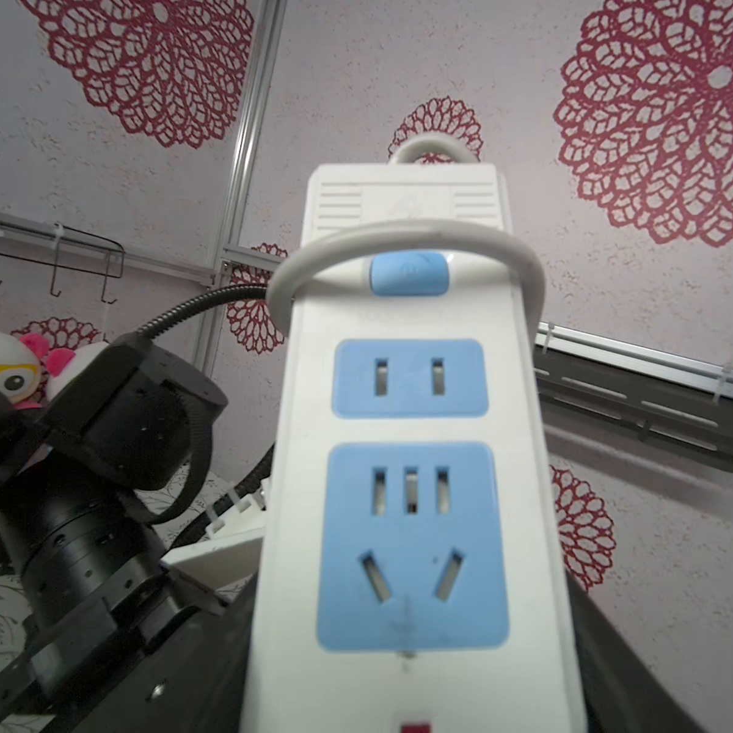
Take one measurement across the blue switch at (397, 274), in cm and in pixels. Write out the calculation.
True size: about 2.1 cm
Endpoints: (369, 274), (448, 274)
Apparent size = 448 - 369 = 79 px
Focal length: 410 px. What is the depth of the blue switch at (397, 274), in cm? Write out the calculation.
Depth = focal length * true size / apparent size = 410 * 2.1 / 79 = 10.9 cm
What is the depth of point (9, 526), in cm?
19.6
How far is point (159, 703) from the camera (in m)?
0.063
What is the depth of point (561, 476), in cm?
57.4
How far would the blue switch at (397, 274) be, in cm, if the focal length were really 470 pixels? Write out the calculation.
Depth = focal length * true size / apparent size = 470 * 2.1 / 79 = 12.5 cm
